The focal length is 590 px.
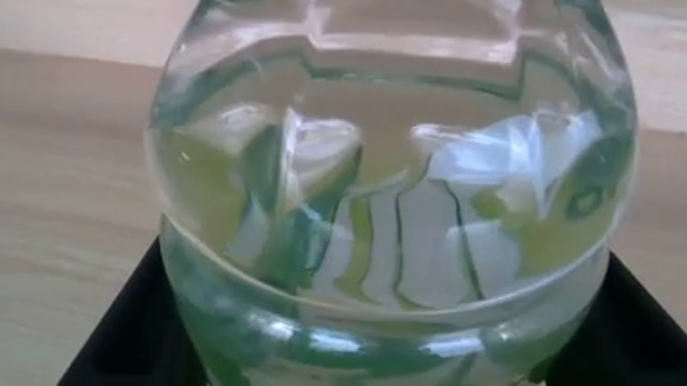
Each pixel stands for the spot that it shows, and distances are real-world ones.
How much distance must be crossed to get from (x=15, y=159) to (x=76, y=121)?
0.06 metres

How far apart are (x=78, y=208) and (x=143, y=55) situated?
227 millimetres

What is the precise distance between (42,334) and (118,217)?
0.306ft

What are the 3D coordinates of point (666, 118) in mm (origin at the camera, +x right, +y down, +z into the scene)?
(244, -56, 454)

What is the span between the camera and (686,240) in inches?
13.76

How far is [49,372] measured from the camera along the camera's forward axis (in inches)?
10.01

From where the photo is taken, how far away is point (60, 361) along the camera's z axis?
25.9 cm

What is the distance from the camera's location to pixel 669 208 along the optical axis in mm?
375

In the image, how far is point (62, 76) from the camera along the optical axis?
518mm

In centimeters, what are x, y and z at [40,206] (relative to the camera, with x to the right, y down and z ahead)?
(-18.4, 0.8, 35.6)

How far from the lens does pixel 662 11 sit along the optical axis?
0.42 meters

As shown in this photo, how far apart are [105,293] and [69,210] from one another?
8.4 centimetres

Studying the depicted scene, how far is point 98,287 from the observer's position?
0.980 ft

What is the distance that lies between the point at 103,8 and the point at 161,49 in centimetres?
6.0

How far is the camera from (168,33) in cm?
52.1

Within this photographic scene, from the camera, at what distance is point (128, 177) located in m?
0.38

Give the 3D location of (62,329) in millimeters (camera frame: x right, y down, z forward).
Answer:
(-133, 65, 275)
